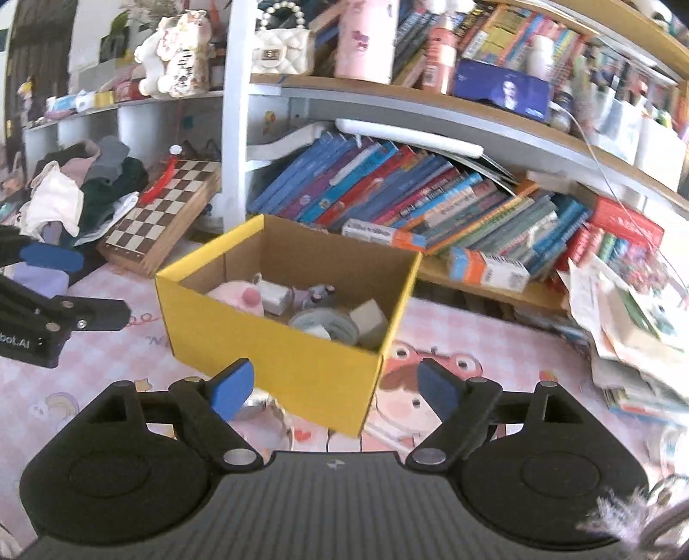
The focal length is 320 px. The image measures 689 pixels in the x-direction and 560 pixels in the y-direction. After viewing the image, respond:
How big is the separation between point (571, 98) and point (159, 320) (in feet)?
2.370

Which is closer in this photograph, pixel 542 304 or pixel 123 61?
pixel 542 304

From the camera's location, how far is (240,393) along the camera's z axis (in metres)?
0.114

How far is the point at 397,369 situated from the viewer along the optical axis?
1.266 ft

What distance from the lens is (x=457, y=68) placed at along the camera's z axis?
38.1 centimetres

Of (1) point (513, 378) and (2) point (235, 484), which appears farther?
(1) point (513, 378)

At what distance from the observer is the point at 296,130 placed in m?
0.503

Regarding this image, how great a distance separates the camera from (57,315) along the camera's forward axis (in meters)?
0.109

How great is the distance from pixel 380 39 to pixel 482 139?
13.48 inches

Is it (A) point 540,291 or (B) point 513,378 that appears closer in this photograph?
(B) point 513,378

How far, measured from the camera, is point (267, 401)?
0.285 metres

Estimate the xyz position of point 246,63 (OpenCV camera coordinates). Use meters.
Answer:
(-0.143, -0.368, 0.424)

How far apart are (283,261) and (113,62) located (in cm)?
103.3

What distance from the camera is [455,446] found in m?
0.059

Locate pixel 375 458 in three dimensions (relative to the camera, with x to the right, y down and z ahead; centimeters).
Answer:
(0.8, 3.3, 5.6)

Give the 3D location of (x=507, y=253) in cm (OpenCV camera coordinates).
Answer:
(32.4, -6.1, 53.2)

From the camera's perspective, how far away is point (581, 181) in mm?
537

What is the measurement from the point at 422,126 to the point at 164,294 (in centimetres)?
60.3

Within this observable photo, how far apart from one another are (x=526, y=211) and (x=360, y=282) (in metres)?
0.333

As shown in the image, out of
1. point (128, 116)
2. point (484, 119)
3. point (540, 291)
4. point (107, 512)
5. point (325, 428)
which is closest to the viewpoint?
point (107, 512)

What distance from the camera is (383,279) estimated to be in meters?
0.435

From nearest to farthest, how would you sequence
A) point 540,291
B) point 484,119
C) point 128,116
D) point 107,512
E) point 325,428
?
point 107,512
point 325,428
point 484,119
point 540,291
point 128,116

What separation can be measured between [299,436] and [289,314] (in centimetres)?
19.8
